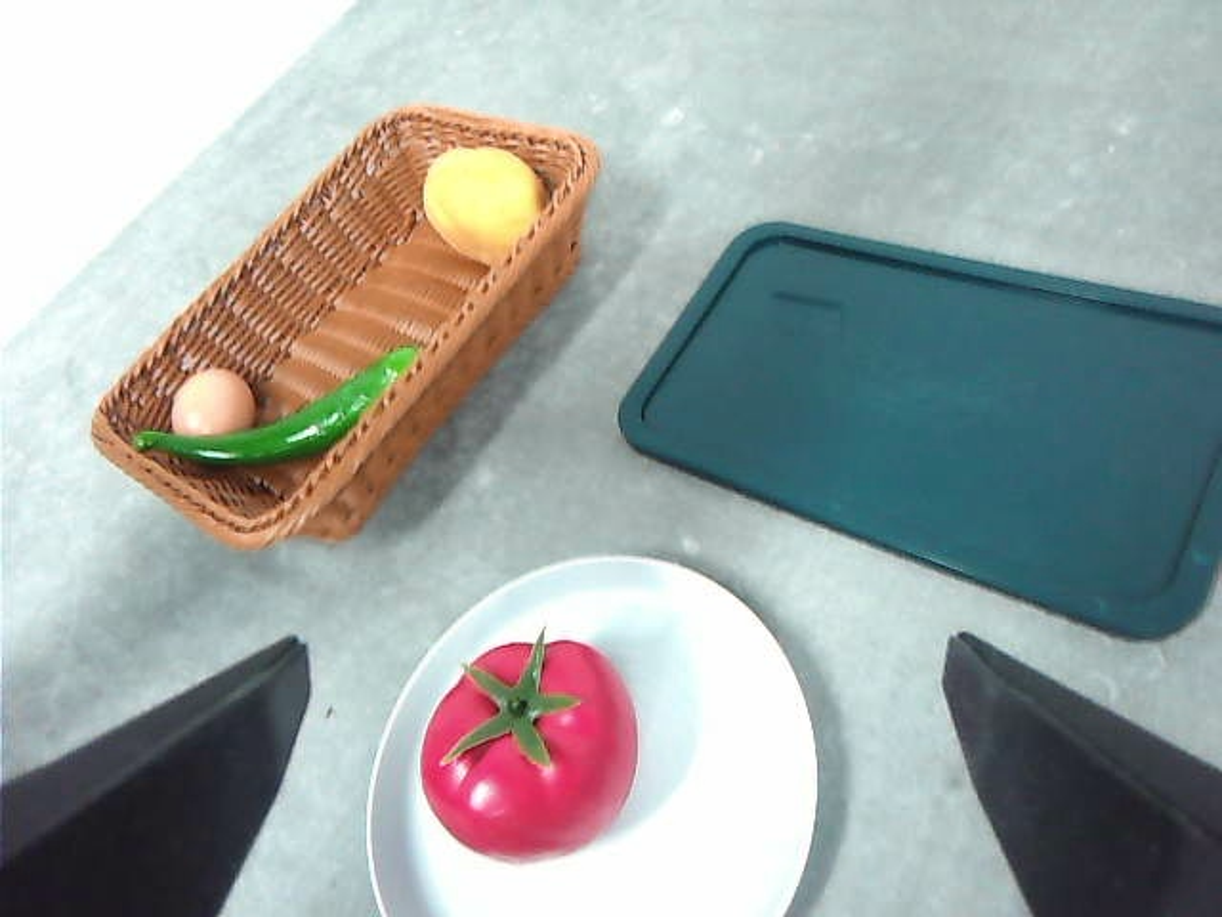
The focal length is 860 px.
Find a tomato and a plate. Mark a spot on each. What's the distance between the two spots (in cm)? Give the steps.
Tomato: pixel (527, 759), depth ≈ 30.1 cm
Plate: pixel (711, 831), depth ≈ 32.5 cm
Difference in the image plane ≈ 7.5 cm
Depth difference = 32.5 − 30.1 = 2.4 cm
Total distance = √(difference in the image plane² + depth difference²) = √(7.5² + 2.4²) = 7.9 cm
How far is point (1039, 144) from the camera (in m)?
0.46
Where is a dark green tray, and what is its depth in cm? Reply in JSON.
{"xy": [1003, 425], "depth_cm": 37.7}
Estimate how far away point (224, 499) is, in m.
0.44
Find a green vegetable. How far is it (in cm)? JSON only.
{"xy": [308, 430], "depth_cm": 46.6}
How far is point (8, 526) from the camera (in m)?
0.56
